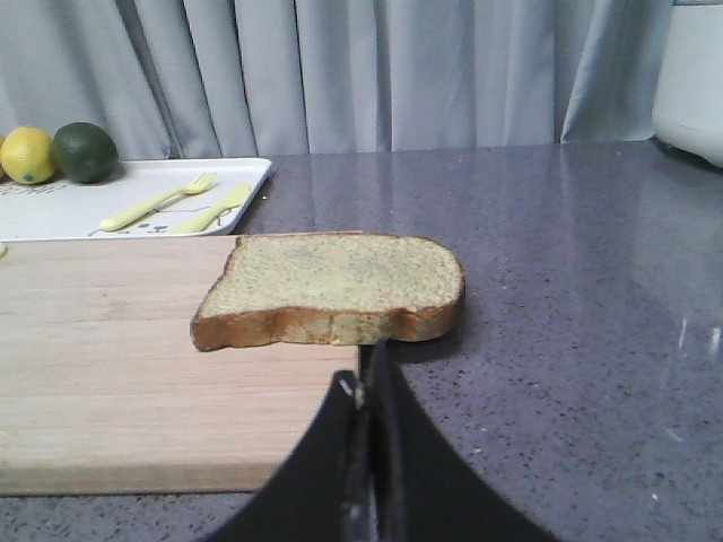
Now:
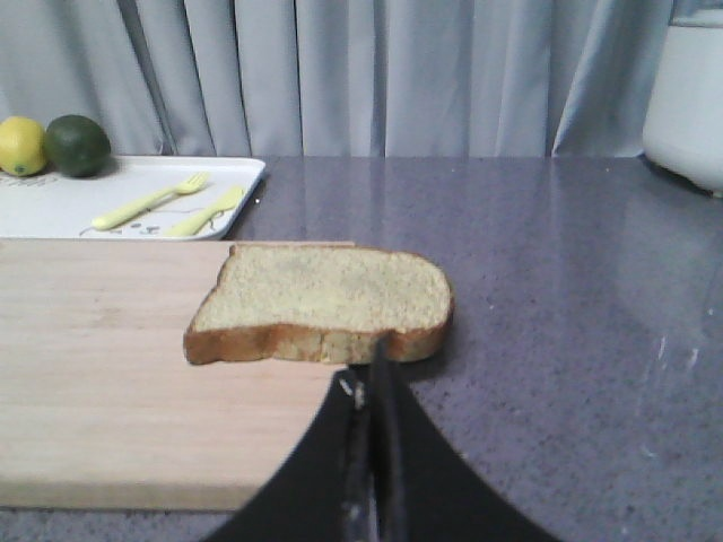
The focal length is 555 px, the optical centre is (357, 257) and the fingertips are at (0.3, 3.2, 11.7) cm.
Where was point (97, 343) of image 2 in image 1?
[105, 335]
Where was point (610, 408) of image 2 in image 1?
[632, 379]
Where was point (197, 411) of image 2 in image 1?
[205, 395]
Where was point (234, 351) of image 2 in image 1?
[242, 336]
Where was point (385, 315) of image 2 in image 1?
[395, 295]
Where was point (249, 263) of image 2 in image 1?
[255, 253]
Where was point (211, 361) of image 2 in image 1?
[220, 347]
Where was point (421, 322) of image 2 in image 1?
[432, 301]
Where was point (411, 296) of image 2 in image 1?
[421, 277]
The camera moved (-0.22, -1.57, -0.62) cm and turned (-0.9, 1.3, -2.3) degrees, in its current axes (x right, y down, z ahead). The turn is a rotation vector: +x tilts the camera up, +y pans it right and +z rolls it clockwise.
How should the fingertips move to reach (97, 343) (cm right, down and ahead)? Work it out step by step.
In image 1: (105, 335)
Lens distortion: small
With the camera's turn undone = (105, 335) rotated by (0.9, -1.3, 2.3) degrees = (87, 316)
Disparity in y = 316 - 343 = -27 px
Pixels from centre = 316 - 257 = 59 px
Depth = (focal length * move down - pixels from centre * move ahead) / disparity = (555 * (-1.57) - 59 * (-0.62)) / (-27) = (-871.35 - (-36.58)) / (-27) = -834.77 / (-27) = 30.9 cm
Right of the camera ~ -14.3 cm
Down from the camera ~ 4.7 cm
From the fingertips = (right, down, depth) - fingertips = (-14.3, 4.7, 30.9) - (0.3, 3.2, 11.7) = (-14.6, 1.5, 19.2) cm
Would closing now pinch that exact spot? no
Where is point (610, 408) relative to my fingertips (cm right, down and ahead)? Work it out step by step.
In image 1: (632, 379)
Lens distortion: small
With the camera's turn undone = (632, 379) rotated by (0.9, -1.3, 2.3) degrees = (611, 379)
Disparity in y = 379 - 408 = -29 px
Pixels from centre = 379 - 257 = 122 px
Depth = (focal length * move down - pixels from centre * move ahead) / disparity = (555 * (-1.57) - 122 * (-0.62)) / (-29) = (-871.35 - (-75.64)) / (-29) = -795.71 / (-29) = 27.4 cm
Right of the camera ~ 12.3 cm
Down from the camera ~ 7.3 cm
From the fingertips = (right, down, depth) - fingertips = (12.3, 7.3, 27.4) - (0.3, 3.2, 11.7) = (12.0, 4.1, 15.7) cm
Would closing now pinch that exact spot? no
